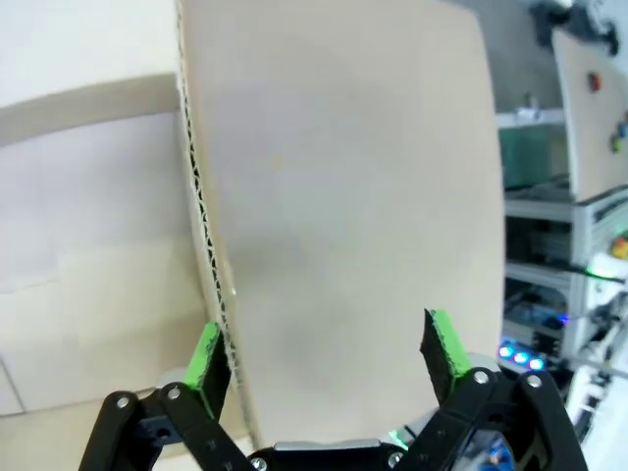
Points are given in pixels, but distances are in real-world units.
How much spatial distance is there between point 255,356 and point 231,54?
0.294 metres

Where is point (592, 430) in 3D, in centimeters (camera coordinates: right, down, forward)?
(119.2, 79.6, 104.5)

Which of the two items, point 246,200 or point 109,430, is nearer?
point 109,430

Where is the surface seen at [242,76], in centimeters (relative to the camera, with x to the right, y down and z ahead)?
(-6.5, -15.5, 30.0)

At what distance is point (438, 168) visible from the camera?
41.8 centimetres

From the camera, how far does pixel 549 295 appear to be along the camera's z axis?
1475 mm

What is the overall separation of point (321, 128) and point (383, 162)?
82 mm

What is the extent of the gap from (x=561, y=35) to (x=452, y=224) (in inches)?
39.67

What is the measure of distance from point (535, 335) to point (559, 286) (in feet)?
0.938

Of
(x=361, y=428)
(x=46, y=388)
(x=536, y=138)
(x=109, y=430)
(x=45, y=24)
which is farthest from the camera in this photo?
(x=536, y=138)

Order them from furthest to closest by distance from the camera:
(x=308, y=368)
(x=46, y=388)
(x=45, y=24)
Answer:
(x=308, y=368)
(x=46, y=388)
(x=45, y=24)

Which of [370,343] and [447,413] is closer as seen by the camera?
[447,413]

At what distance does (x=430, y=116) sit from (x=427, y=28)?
0.123 meters

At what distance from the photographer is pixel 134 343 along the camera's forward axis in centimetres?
28.7

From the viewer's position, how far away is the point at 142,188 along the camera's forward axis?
27.4 cm

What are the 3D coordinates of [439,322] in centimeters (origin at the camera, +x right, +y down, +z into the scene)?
(4.7, 2.9, 12.7)

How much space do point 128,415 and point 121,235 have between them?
0.221 m

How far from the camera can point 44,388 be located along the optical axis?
0.250m

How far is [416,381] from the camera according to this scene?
0.458 metres

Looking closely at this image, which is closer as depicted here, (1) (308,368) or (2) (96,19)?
(2) (96,19)

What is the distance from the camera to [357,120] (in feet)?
1.179

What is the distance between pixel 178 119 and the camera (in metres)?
0.280

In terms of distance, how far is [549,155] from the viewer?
1630mm
